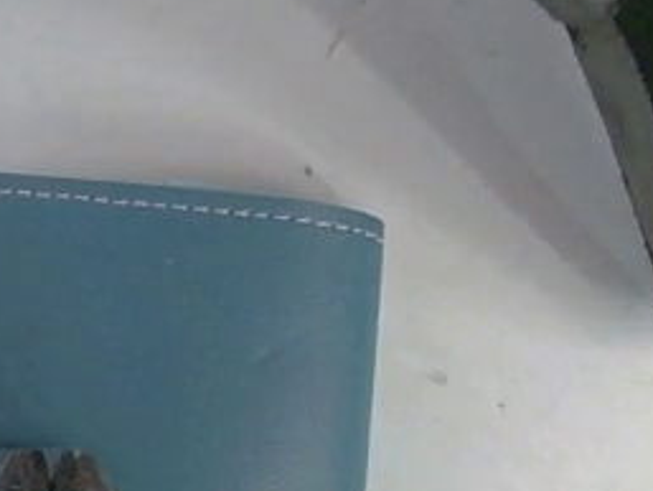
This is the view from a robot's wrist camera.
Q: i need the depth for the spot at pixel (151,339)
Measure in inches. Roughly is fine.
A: 6 in.
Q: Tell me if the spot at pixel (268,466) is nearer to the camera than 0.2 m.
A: Yep.
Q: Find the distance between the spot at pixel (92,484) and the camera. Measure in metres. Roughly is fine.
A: 0.13 m.
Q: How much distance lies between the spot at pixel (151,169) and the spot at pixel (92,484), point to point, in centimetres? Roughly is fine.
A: 7 cm.
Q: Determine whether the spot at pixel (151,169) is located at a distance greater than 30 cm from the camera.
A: Nope.
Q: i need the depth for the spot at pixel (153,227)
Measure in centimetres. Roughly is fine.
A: 16 cm.
